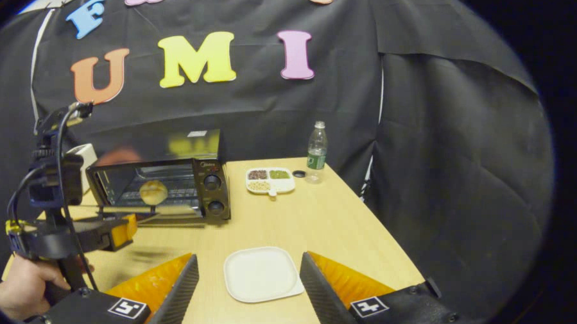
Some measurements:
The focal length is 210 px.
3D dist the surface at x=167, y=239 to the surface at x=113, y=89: 83.8 cm
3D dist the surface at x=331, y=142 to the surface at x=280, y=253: 77.4 cm
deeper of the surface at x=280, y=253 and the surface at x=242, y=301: The surface at x=280, y=253
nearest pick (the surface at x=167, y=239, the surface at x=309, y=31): The surface at x=167, y=239
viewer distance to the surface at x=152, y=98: 74.9 cm
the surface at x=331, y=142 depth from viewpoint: 105.3 cm
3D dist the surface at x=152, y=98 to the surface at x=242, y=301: 94.9 cm
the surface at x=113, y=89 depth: 63.6 cm
